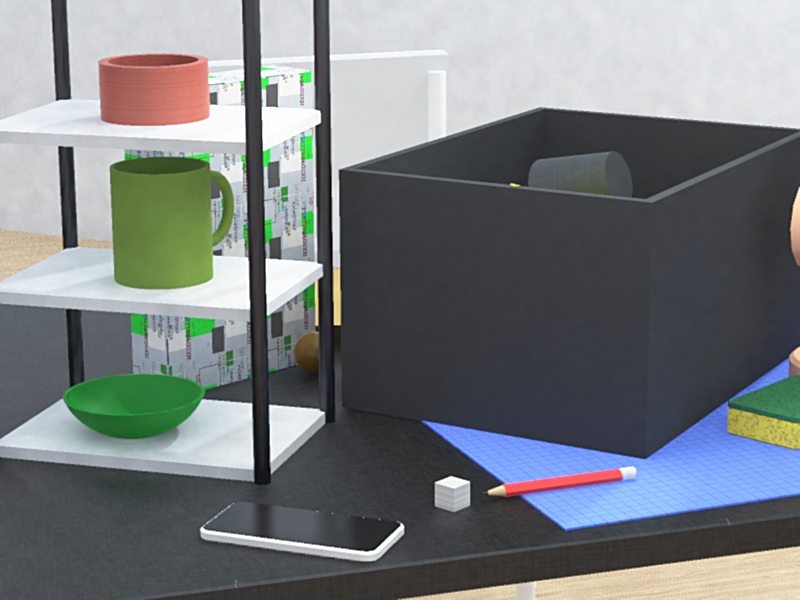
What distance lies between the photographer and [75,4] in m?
5.507

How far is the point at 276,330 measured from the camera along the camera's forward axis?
76.14 inches

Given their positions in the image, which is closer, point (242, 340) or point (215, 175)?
point (215, 175)

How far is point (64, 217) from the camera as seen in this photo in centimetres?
180.8

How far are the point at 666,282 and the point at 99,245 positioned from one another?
406.1cm

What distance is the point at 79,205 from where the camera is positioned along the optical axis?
18.558 ft

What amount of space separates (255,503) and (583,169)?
20.32 inches

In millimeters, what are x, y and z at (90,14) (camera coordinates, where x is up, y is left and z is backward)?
(784, 850, -5492)

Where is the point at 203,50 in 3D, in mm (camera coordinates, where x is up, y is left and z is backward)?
(668, 526, -5357)

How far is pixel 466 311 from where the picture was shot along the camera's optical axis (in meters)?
1.735

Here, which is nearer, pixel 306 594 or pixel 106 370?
pixel 306 594

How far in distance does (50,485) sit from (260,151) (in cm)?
32.7

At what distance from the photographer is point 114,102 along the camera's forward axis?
5.404ft

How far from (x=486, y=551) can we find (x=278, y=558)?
154 millimetres

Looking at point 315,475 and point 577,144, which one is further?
point 577,144

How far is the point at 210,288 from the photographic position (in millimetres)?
1667

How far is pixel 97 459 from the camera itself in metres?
1.673
